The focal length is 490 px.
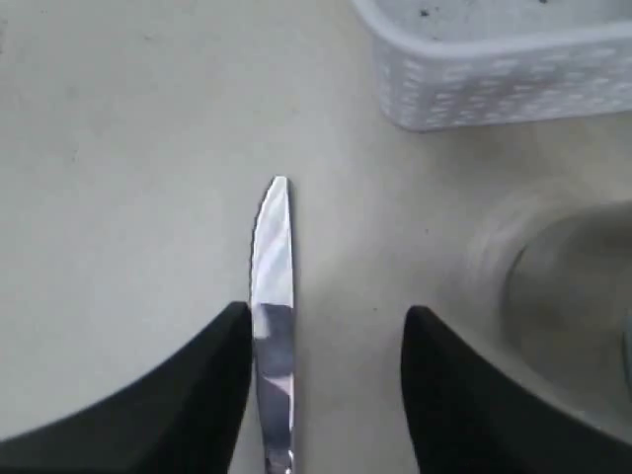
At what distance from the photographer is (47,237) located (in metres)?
0.19

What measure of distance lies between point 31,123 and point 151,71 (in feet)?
0.17

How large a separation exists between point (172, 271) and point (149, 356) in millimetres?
33

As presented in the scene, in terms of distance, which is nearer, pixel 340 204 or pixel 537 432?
pixel 537 432

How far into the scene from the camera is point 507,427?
2.65 inches

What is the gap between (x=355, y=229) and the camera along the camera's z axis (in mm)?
179

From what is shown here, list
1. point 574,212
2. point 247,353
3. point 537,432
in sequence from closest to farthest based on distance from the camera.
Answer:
point 537,432, point 247,353, point 574,212

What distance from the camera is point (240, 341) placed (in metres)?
0.10

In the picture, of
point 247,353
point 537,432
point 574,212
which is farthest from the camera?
point 574,212

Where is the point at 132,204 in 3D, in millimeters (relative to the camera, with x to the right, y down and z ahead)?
(-69, -5, 186)

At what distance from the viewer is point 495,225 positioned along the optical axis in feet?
0.58

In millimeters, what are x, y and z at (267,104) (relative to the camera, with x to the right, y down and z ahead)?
(-18, -43, 185)

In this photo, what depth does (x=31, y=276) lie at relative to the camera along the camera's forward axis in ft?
0.61

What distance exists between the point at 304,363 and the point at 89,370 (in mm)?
81

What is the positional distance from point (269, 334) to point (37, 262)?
93 mm

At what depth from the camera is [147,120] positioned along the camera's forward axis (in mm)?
188

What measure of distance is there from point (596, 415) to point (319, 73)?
156 mm

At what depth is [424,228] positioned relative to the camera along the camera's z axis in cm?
17.8

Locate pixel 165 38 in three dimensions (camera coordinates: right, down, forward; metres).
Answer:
(-0.058, -0.070, 0.189)

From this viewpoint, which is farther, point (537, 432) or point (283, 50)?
point (283, 50)

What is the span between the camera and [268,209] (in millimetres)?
182

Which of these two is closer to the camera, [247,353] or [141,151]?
[247,353]
